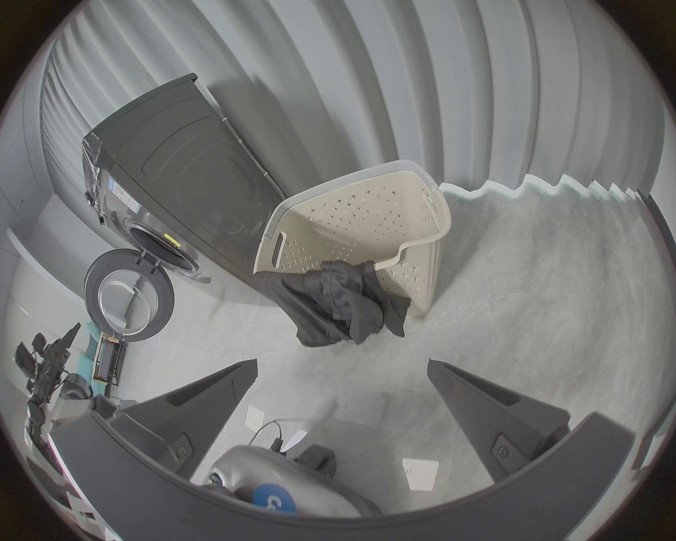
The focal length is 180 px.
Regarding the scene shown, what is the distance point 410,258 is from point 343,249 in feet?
1.213

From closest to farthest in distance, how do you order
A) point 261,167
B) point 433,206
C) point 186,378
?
point 433,206 → point 261,167 → point 186,378

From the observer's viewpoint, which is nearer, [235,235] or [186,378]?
[235,235]

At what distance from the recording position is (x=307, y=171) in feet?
2.418

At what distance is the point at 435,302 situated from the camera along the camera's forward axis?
0.518m

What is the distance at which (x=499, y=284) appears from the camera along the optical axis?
1.485 feet

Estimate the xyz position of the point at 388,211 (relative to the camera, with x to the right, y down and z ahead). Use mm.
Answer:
(139, -163, 487)

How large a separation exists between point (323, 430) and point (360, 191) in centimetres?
69.1

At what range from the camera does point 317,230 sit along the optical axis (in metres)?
0.557

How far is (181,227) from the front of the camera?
36.7 cm

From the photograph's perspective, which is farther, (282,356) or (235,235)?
(282,356)

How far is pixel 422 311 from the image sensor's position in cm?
48.4

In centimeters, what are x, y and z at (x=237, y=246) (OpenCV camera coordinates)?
(-31.7, -7.5, 52.6)

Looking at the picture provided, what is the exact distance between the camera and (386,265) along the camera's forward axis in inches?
11.27

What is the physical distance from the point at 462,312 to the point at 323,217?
1.624ft

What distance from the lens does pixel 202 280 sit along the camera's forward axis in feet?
2.209

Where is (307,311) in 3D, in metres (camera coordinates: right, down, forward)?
(-0.063, 0.085, 0.364)

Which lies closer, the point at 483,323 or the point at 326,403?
the point at 483,323

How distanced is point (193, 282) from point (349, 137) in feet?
3.217

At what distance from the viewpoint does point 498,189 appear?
1.994 feet

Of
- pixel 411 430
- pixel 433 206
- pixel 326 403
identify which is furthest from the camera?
pixel 326 403

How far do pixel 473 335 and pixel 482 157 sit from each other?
25.38 inches

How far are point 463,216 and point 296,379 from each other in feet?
2.878
